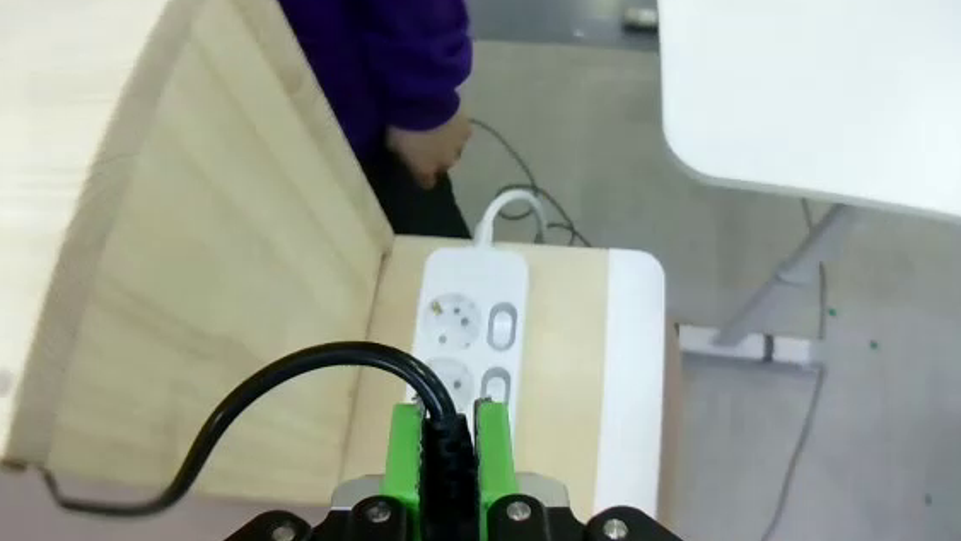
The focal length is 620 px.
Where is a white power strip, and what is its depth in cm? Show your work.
Position in the image: (473, 299)
Opposite edges: (416, 333), (523, 344)
Size in the image = sqrt((523 - 416)^2 + (344 - 333)^2) = 108 px
Physical size: about 6.8 cm
Distance from the camera = focal length * physical size / size in the image = 620 * 6.8 / 108 = 39.0 cm
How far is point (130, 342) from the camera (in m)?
0.182
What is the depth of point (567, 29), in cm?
168.0
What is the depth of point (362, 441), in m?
0.408
